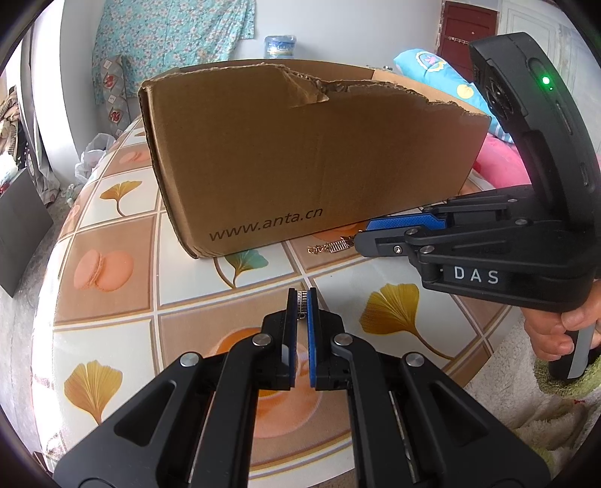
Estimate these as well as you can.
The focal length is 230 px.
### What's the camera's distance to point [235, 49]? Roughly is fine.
roughly 135 cm

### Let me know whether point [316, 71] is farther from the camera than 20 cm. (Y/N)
Y

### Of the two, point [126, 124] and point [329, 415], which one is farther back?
point [126, 124]

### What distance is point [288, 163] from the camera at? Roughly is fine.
roughly 12 cm

